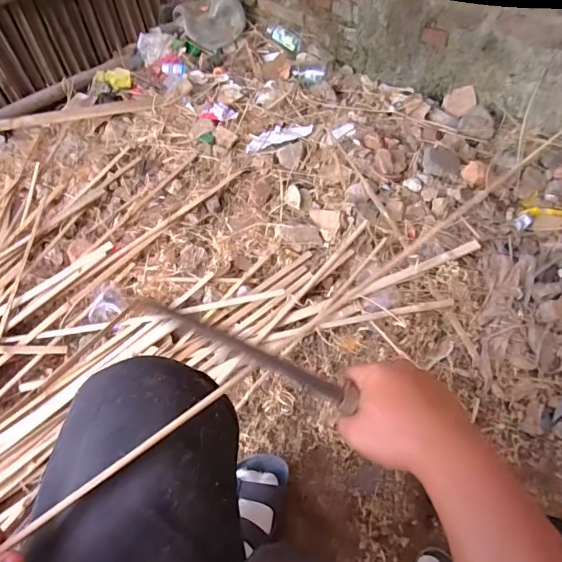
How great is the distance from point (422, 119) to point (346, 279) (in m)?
0.600

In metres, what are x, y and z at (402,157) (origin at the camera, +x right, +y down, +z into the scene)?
(0.316, -0.321, 1.148)

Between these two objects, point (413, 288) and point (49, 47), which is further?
point (49, 47)

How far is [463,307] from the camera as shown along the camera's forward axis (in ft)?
2.903

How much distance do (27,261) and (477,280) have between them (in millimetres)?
995

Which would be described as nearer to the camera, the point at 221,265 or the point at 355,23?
the point at 221,265

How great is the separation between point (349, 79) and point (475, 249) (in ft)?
2.436

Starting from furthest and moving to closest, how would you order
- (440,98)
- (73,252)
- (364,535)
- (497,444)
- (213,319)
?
(440,98), (73,252), (213,319), (497,444), (364,535)

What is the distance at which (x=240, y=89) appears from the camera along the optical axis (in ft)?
4.461

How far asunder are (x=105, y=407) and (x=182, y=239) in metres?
0.676

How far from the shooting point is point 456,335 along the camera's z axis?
34.34 inches

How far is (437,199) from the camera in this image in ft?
3.421

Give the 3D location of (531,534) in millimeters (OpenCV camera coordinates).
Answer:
(163, 164, 286)

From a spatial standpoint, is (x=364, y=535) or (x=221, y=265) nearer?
(x=364, y=535)

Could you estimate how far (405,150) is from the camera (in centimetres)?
117.4

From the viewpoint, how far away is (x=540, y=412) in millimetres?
794

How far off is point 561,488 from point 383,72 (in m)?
1.179

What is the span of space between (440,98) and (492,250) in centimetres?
58.8

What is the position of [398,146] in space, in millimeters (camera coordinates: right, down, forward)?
(316, -363, 1185)

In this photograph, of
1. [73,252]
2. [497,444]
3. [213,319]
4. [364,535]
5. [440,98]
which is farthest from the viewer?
[440,98]

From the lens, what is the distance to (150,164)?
121.5cm

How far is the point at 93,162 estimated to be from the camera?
48.05 inches

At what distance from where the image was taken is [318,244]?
1020mm
